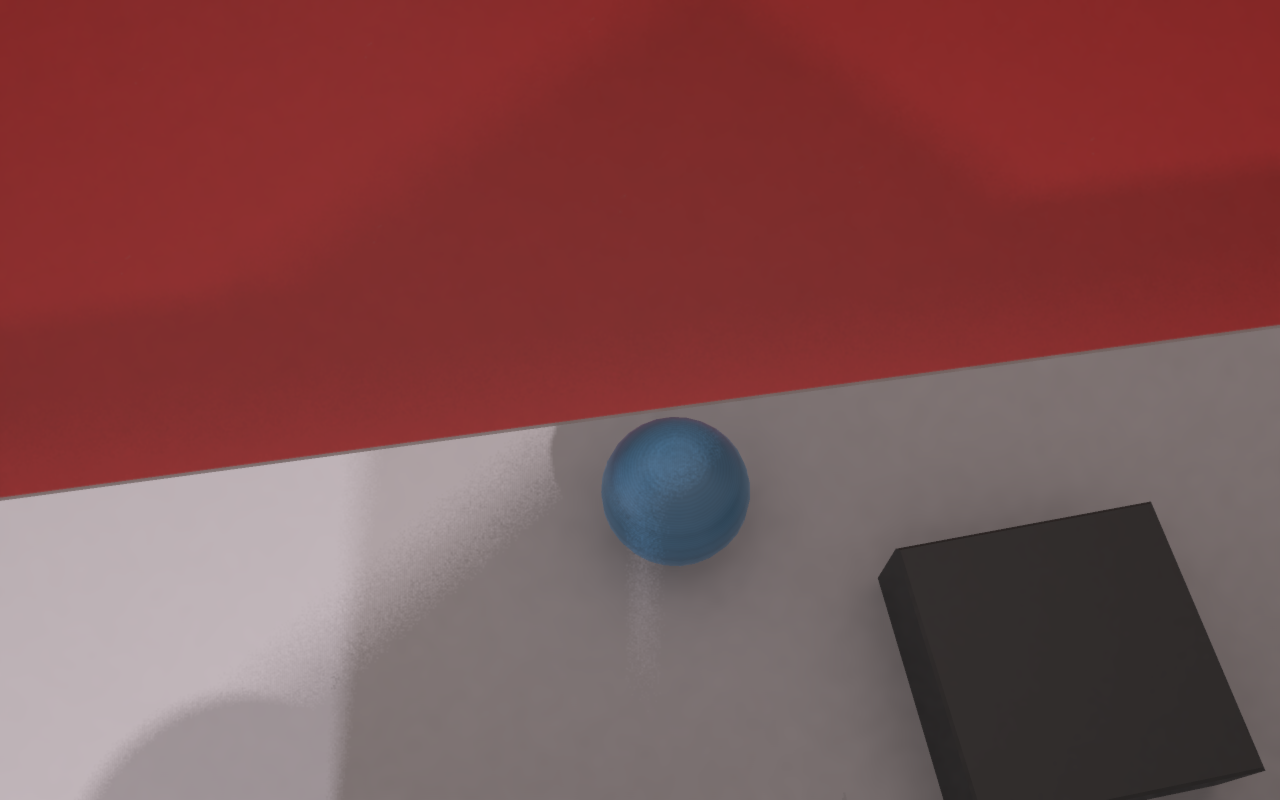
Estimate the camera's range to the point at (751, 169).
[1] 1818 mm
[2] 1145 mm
[2] 1145 mm

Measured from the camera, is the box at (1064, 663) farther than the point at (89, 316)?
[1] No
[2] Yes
[1] No

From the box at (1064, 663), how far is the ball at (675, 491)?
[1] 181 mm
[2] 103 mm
[2] 103 mm

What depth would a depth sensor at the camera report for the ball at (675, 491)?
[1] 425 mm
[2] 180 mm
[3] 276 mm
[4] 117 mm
[3] 276 mm

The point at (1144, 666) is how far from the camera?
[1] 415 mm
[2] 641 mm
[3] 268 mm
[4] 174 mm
[3] 268 mm

